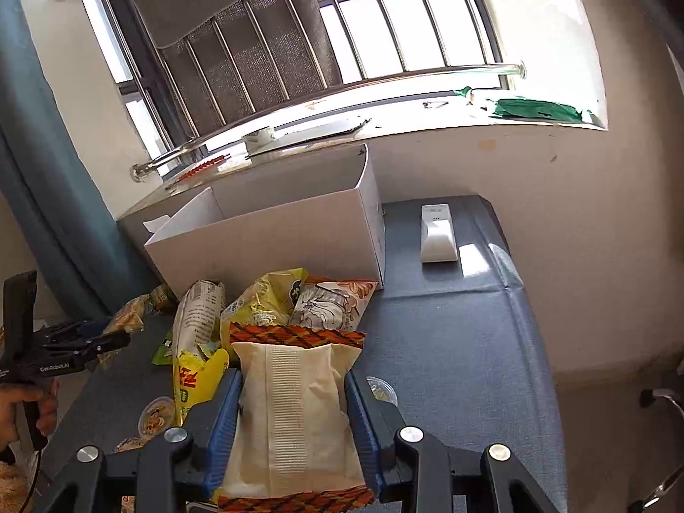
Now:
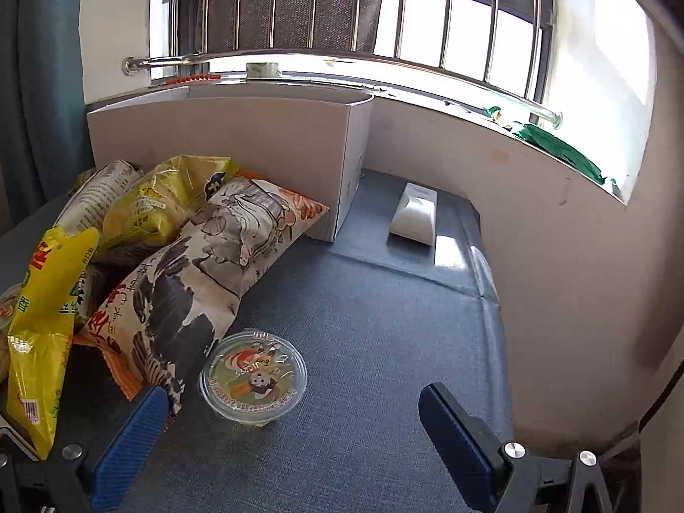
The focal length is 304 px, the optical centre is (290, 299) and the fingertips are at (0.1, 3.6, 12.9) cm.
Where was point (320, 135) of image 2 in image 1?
[346, 222]
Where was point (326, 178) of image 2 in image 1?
[363, 252]
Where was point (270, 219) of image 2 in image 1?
[339, 308]
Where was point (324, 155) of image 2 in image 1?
[355, 236]
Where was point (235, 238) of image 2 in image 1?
[320, 328]
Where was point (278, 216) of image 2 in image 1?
[343, 303]
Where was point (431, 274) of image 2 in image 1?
[464, 286]
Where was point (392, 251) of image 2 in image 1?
[429, 277]
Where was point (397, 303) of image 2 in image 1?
[445, 321]
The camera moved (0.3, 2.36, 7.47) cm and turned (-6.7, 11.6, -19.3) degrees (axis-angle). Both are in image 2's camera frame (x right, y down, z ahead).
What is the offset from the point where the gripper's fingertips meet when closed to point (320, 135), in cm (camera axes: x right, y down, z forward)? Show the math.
Match in image 1: (346, 222)
Lens distortion: too large to triangulate
Depth by eye ≈ 19.7 cm
Right of the camera ≈ 2.2 cm
Down from the camera ≈ -11.8 cm
From the fingertips = (right, down, depth) - fingertips = (2.2, -11.8, 19.7) - (0.1, 3.6, 12.9) = (2.1, -15.4, 6.8) cm
Between the fingers? no
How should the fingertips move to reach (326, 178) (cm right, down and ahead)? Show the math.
Match in image 1: (363, 252)
Lens distortion: too large to triangulate
Depth by eye ≈ 22.0 cm
Right of the camera ≈ 2.7 cm
Down from the camera ≈ -9.3 cm
From the fingertips = (right, down, depth) - fingertips = (2.7, -9.3, 22.0) - (0.1, 3.6, 12.9) = (2.6, -12.9, 9.1) cm
Between the fingers? no
